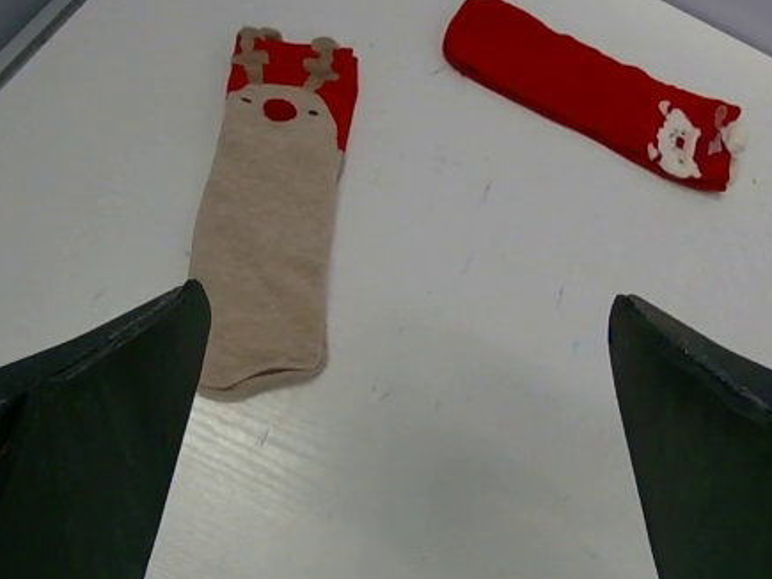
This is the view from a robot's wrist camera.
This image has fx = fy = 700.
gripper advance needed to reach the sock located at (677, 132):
31cm
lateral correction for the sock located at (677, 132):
right by 19cm
